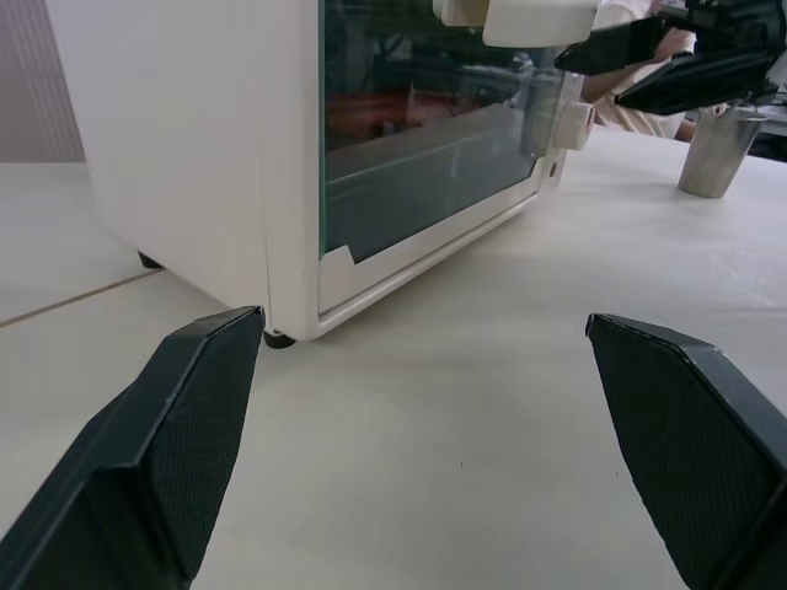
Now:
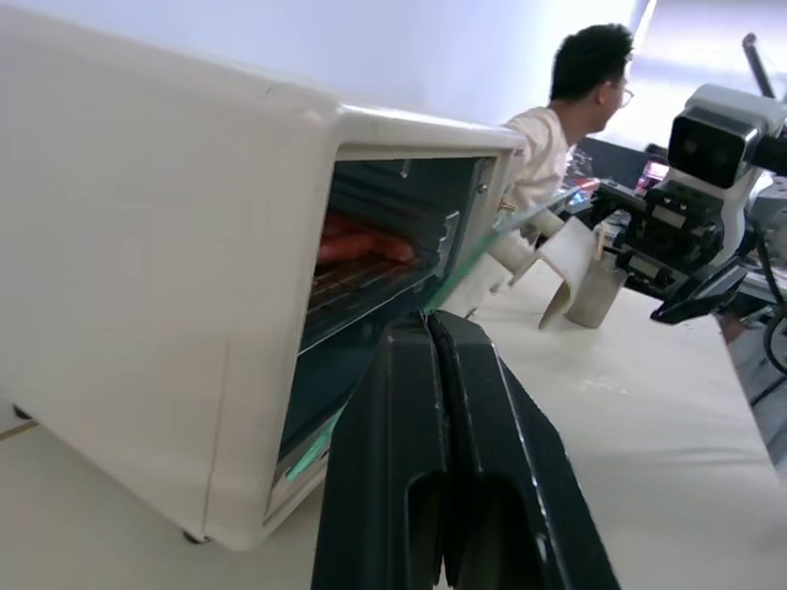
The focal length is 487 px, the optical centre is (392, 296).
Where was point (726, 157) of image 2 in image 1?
out of view
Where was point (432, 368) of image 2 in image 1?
on the gripper
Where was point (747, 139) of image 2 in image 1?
out of view
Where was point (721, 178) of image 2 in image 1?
out of view
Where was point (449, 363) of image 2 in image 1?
on the gripper
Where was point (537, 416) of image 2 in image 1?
on the gripper
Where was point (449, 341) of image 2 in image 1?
on the gripper
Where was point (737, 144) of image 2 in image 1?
out of view
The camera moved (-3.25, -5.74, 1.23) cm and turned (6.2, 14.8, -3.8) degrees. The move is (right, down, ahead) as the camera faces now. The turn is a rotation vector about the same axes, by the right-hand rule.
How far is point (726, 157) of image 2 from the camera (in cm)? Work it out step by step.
In image 1: out of view, so can't triangulate
Estimated depth ~ 25.1 cm
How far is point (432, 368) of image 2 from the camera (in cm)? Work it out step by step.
In image 1: it moves with the camera, so can't triangulate
Estimated depth ~ 7.2 cm
